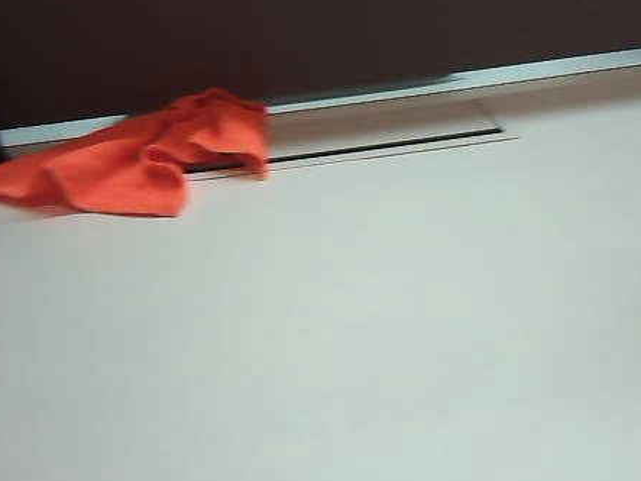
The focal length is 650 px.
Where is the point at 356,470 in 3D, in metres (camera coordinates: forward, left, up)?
(0.276, -0.015, -0.098)

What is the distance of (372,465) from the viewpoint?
27.6 centimetres

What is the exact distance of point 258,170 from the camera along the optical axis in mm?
570

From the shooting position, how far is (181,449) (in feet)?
0.99

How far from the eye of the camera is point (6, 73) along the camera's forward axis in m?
0.66

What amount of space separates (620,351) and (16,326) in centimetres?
34.6

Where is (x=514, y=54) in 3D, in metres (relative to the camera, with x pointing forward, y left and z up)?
(0.677, -0.199, 0.190)

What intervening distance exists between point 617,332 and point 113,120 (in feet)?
1.76

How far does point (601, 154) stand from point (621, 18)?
22.6 cm

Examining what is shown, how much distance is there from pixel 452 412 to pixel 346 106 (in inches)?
18.29

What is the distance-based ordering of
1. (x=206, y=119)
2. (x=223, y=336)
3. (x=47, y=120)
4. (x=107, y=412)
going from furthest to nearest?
(x=47, y=120), (x=206, y=119), (x=223, y=336), (x=107, y=412)

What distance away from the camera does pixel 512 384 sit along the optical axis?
0.31 m

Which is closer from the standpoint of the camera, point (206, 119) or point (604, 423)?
point (604, 423)

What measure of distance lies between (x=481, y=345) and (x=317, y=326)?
9.2cm

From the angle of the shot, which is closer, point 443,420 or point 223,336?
point 443,420

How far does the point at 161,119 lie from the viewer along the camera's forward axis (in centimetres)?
64.5

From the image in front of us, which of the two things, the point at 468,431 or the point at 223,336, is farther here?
the point at 223,336

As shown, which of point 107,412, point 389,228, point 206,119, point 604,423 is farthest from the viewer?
point 206,119

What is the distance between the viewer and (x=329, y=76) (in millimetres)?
677

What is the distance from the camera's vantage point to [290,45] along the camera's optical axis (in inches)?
25.97

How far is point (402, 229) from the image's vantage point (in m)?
0.46

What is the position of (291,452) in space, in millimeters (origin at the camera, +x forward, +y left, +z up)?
(289, 13, -95)

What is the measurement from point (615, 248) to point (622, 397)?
0.14 m
